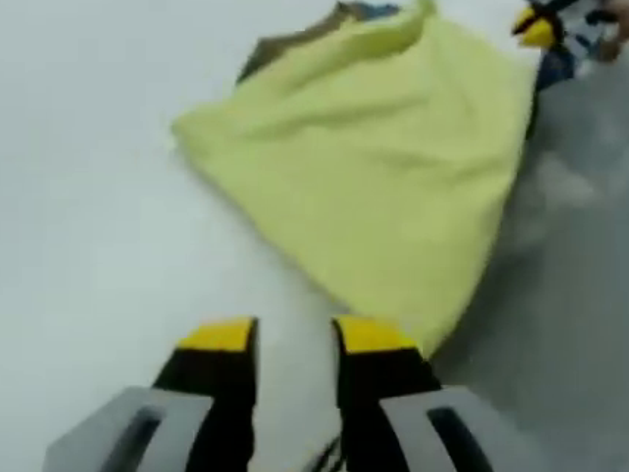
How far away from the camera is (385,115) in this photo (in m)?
0.22

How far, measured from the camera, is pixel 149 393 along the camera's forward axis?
0.216 feet

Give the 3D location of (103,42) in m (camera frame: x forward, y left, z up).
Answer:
(0.194, 0.190, 0.168)

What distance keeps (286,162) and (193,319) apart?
0.11 meters

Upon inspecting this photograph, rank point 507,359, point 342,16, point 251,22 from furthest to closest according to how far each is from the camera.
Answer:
point 342,16 → point 251,22 → point 507,359

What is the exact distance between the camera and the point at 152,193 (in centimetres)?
17.0

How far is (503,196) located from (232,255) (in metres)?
0.21

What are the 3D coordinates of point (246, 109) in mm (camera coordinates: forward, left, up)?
(199, 46, 86)

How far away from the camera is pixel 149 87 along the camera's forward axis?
19.1 cm

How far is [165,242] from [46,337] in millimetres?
100

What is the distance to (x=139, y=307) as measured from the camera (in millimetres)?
149

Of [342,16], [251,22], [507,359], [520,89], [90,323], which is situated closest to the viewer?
[90,323]

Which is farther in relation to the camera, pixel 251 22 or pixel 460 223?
pixel 251 22

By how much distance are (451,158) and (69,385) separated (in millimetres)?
304

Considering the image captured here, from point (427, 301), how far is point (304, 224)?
0.285 feet

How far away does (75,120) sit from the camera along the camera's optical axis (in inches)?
6.65

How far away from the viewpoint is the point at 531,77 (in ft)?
1.06

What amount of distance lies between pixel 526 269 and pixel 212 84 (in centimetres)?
28.0

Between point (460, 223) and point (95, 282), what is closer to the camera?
point (95, 282)

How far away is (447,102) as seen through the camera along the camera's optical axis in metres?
0.25

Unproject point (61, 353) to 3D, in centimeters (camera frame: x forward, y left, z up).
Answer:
(12.7, 14.1, -7.5)

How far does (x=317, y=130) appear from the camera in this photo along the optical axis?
0.20 metres

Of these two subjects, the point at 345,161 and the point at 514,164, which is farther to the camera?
the point at 514,164
